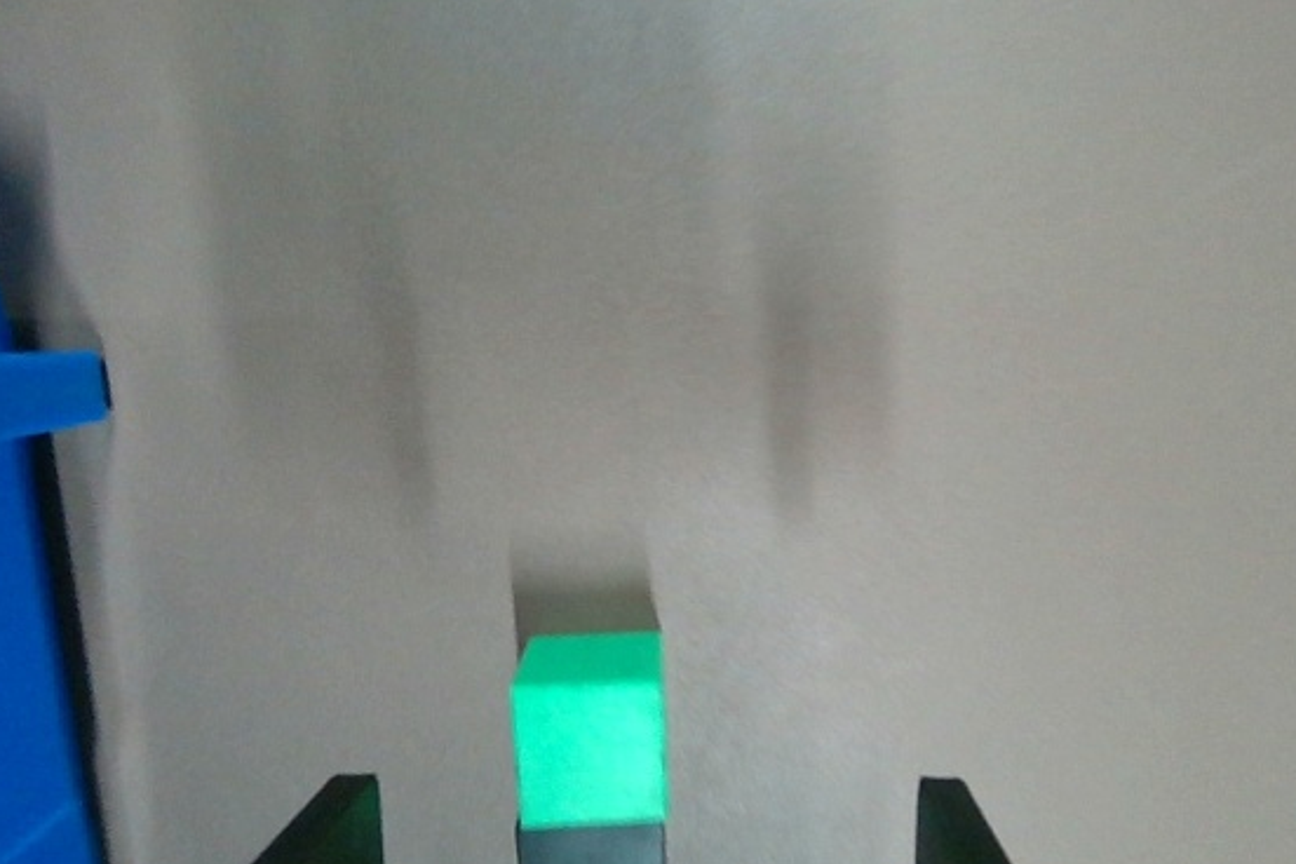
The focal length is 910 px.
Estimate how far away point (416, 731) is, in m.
0.239
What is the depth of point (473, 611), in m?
0.233
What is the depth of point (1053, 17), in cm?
20.9
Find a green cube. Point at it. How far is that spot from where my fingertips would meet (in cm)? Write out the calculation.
Where the fingertips would meet: at (651, 835), depth ≈ 16.4 cm
Green cube: at (590, 691), depth ≈ 19.1 cm
Forward = object depth - fingertip depth = 19.1 - 16.4 = 2.7 cm
Right of the fingertips ≈ -1.4 cm
Down from the fingertips ≈ -2.0 cm
Total distance = √(forward² + right² + down²) = √(2.7² + (-1.4)² + (-2.0)²) = 3.6 cm
